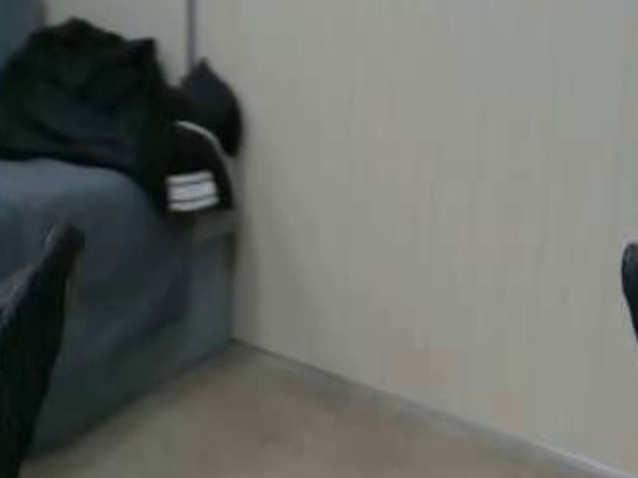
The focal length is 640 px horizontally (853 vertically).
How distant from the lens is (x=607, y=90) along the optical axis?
2.728 feet

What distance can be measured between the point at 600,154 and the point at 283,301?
0.558m

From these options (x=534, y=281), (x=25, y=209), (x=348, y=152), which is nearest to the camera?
(x=25, y=209)

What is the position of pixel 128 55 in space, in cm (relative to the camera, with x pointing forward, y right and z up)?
(117.6, -34.6, 24.9)

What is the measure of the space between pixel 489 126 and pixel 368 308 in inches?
11.74

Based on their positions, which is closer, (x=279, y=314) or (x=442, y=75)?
(x=442, y=75)

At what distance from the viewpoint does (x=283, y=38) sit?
1090 millimetres

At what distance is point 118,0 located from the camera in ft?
4.227

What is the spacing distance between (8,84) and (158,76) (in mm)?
273

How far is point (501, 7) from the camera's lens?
89.2cm

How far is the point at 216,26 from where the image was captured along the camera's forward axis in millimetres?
1163

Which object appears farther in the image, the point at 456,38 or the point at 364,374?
the point at 364,374

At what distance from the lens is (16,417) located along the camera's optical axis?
0.100 m

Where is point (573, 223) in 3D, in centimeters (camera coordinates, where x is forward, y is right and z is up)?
(87.1, 34.0, 1.4)

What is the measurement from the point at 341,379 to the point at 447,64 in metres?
0.431

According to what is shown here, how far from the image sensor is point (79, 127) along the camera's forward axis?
103.5 cm

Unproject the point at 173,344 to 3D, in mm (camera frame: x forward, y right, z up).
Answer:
(1081, -247, -135)

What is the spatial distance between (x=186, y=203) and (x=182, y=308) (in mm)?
146

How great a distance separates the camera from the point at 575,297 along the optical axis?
879 mm

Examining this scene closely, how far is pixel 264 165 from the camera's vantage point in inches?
44.96

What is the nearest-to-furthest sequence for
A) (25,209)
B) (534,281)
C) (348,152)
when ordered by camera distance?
(25,209)
(534,281)
(348,152)

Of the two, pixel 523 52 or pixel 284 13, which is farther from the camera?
pixel 284 13

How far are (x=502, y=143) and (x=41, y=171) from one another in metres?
0.653
